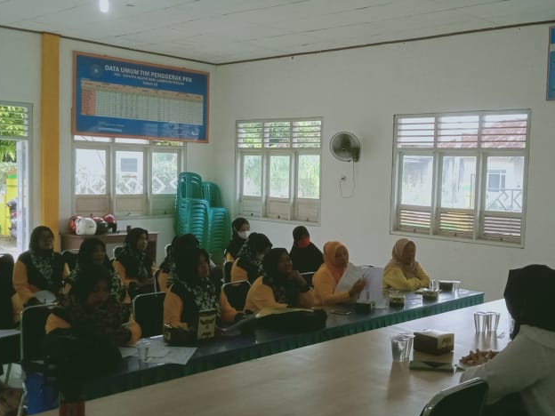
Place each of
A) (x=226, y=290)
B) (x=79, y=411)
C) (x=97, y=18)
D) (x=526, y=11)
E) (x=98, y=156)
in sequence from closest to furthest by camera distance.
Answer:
(x=79, y=411), (x=226, y=290), (x=526, y=11), (x=97, y=18), (x=98, y=156)

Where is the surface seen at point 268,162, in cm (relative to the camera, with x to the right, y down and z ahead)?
(-14, -73, 1016)

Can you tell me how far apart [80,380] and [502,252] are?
18.8 feet

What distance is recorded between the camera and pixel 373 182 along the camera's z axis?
339 inches

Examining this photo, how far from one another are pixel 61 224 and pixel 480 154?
575cm

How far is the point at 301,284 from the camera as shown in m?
4.67

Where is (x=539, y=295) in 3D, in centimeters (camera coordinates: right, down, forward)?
(93, 31, 217)

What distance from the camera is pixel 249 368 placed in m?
2.97

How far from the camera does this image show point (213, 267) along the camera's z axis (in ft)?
20.4

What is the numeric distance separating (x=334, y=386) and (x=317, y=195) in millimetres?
6803

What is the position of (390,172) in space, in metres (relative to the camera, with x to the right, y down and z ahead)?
(1.51, -0.47, 8.37)

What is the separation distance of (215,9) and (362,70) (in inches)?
99.6

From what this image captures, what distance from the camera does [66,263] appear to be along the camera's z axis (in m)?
5.72

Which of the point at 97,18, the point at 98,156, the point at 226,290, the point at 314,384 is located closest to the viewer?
the point at 314,384

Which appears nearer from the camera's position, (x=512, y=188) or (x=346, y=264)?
(x=346, y=264)

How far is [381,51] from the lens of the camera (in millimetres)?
8399

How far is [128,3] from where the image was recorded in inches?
270

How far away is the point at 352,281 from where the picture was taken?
4520mm

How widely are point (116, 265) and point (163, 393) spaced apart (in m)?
3.48

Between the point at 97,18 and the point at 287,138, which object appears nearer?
the point at 97,18

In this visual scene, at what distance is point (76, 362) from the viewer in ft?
9.80

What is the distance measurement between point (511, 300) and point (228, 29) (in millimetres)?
6031

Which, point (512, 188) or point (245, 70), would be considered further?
point (245, 70)
